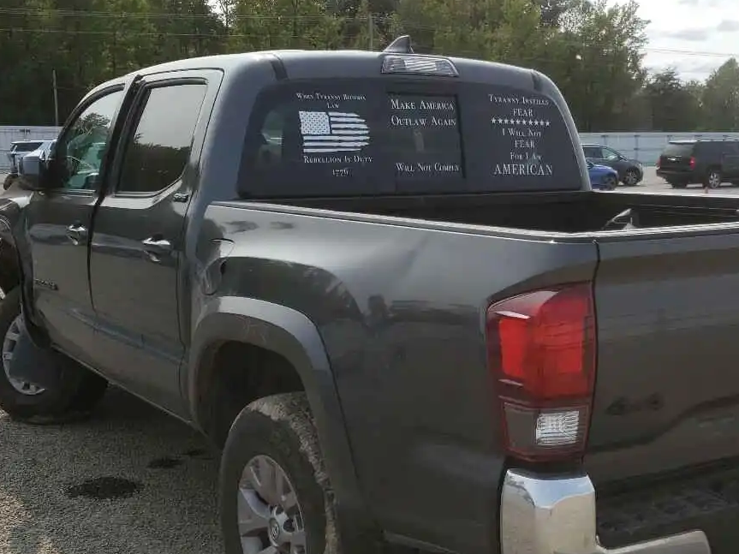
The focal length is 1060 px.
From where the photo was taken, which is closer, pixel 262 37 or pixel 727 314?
pixel 727 314

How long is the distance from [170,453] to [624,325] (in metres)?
3.80

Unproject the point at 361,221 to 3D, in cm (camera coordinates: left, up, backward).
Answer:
(2, 16, -312)

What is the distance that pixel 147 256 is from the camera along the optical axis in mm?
4401

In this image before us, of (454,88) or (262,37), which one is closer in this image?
(454,88)

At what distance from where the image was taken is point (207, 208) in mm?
3982

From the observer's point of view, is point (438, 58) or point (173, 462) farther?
point (173, 462)

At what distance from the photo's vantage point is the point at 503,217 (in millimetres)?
4819

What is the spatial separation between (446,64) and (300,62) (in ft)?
2.33

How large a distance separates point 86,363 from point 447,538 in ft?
10.2

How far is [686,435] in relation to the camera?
270 cm

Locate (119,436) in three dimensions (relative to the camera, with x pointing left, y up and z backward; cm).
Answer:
(141, -91, -619)

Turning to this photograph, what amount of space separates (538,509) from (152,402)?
255 centimetres

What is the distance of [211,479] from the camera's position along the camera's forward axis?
5382mm

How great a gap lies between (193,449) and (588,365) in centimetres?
379

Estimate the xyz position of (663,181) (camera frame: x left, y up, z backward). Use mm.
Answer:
(-11525, 3796, -41268)

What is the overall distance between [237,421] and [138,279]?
1.18m

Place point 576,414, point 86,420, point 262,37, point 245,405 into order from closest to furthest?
point 576,414 < point 245,405 < point 86,420 < point 262,37

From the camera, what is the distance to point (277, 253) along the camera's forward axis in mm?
3415

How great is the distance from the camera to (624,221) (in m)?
4.72

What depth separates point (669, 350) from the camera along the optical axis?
8.56ft

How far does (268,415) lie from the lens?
3.39m

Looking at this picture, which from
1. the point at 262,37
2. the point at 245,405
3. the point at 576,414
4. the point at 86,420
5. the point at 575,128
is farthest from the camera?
the point at 262,37
